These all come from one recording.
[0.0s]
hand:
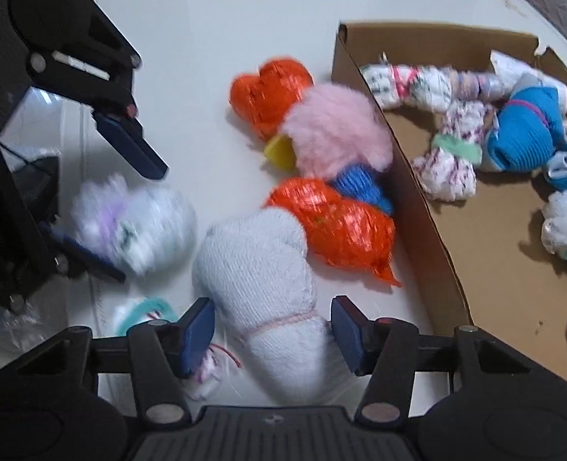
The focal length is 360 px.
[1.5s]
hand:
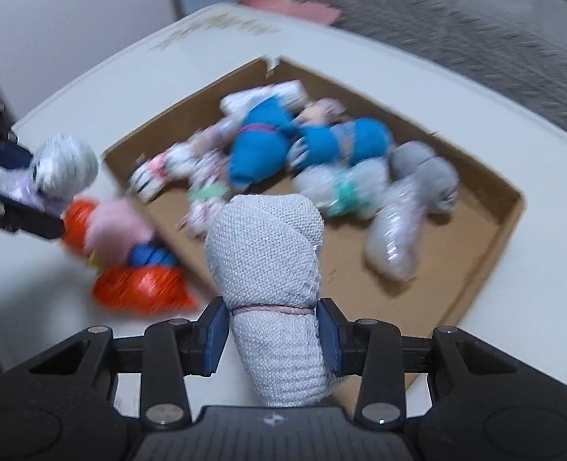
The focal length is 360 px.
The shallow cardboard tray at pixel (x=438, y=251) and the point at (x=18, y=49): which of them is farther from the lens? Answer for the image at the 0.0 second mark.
The shallow cardboard tray at pixel (x=438, y=251).
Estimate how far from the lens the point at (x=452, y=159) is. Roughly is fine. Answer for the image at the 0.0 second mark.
18 cm.
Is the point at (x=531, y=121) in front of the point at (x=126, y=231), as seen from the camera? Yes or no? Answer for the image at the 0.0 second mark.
No.
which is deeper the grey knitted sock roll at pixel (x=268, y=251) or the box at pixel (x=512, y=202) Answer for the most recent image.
The box.
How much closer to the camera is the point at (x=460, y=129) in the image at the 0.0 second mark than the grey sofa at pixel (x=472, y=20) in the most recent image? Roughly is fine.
48 cm.
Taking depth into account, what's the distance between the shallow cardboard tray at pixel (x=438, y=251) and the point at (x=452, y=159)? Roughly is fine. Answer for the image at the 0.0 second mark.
7 cm.
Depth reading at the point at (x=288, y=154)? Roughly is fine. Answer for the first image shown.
19 cm.
